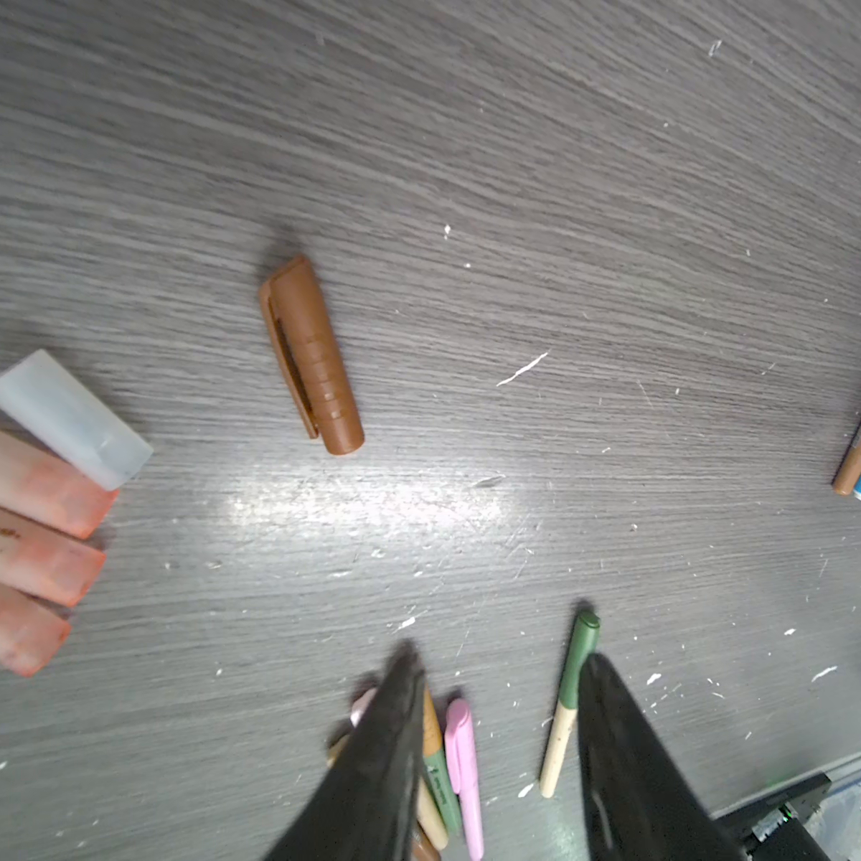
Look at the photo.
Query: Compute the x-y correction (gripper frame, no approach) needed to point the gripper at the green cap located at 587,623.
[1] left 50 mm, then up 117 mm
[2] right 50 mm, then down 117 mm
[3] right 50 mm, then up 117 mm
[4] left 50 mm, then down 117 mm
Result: [2]
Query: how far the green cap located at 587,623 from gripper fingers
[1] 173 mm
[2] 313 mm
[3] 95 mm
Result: [1]
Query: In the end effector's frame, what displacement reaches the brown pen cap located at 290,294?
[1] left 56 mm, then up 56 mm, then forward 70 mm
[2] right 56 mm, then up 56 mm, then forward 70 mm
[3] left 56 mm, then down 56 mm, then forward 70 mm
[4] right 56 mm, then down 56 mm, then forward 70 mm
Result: [1]
